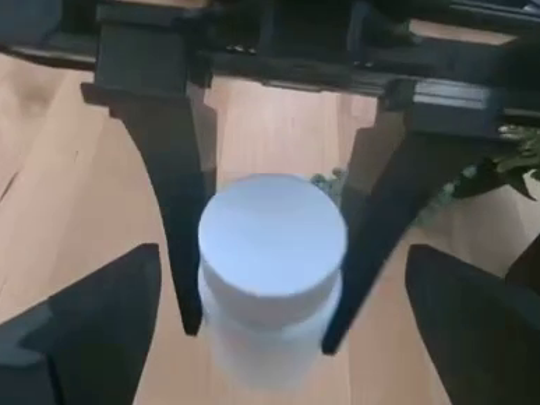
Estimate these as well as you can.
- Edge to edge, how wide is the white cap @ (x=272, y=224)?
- Approx. 0.035 m.
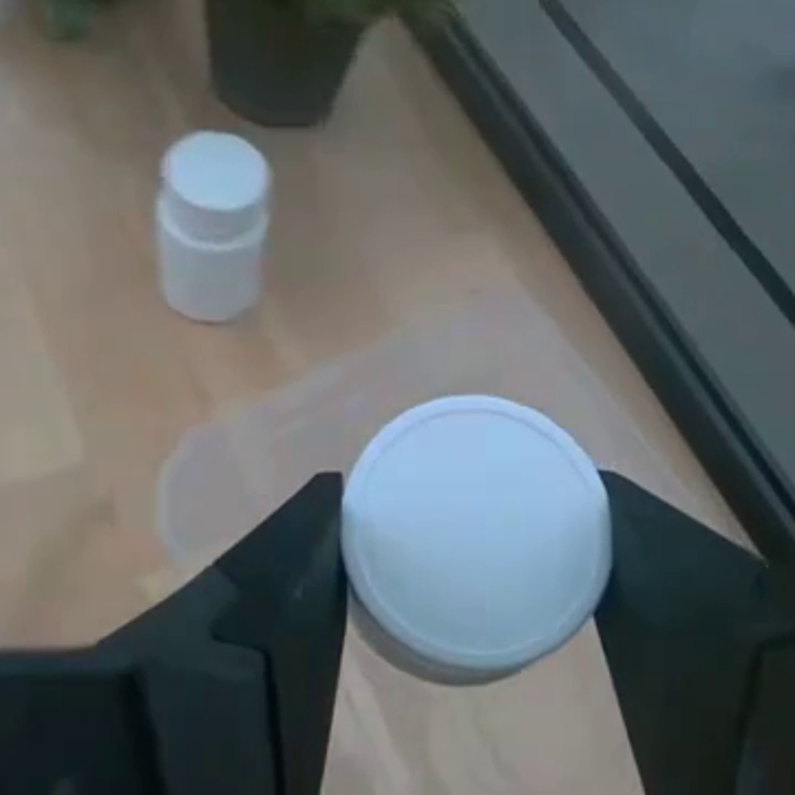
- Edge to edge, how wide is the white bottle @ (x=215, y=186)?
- Approx. 0.039 m.
